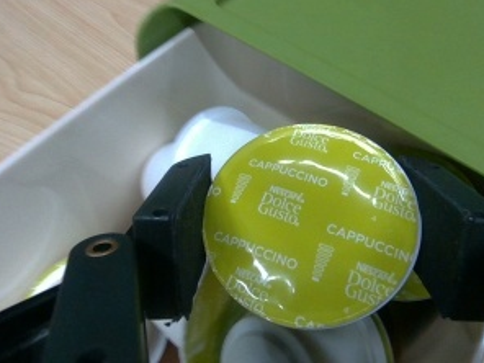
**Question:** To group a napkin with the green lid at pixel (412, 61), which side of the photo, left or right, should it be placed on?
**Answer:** right

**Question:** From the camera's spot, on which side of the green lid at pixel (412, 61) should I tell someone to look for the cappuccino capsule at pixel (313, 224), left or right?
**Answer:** left

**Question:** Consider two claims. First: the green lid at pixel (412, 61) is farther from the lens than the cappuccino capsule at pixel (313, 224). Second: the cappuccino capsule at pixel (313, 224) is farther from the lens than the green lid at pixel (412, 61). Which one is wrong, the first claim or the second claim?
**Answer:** the second claim

